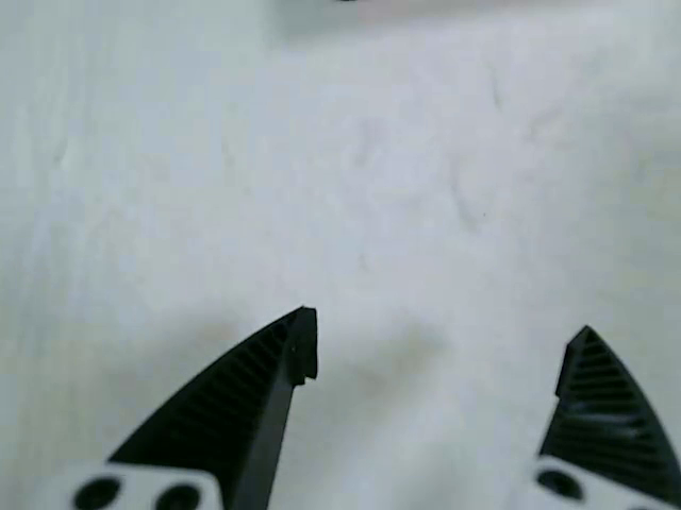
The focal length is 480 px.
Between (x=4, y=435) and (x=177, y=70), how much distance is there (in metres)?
0.162

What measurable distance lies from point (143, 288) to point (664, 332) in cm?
18.6

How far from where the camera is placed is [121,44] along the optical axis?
0.230 m

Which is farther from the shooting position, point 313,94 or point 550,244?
point 313,94

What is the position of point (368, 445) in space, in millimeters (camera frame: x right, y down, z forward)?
(9, 62, 156)

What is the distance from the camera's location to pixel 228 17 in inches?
9.07

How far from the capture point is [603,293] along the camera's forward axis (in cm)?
16.8

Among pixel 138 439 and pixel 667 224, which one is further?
pixel 667 224

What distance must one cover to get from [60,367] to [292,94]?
0.141 meters

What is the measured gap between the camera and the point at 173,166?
0.201 metres

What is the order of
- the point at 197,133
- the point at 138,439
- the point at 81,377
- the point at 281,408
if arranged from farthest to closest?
the point at 197,133 > the point at 81,377 > the point at 281,408 > the point at 138,439

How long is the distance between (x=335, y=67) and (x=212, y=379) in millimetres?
160

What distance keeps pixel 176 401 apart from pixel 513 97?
0.578 ft

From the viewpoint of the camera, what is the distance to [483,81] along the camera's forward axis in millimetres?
205

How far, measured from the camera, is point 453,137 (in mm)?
196

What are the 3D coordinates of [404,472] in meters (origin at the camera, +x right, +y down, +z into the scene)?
(0.020, 0.069, 0.152)

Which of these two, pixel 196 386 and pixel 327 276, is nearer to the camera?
pixel 196 386

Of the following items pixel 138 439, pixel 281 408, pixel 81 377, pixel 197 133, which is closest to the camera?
pixel 138 439

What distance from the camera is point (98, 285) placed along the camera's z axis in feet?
0.604

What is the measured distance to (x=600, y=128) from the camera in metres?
0.192

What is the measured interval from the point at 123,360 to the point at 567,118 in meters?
0.194

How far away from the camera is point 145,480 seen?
2.90 inches

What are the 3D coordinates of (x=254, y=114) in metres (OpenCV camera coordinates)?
(-0.037, -0.061, 0.208)
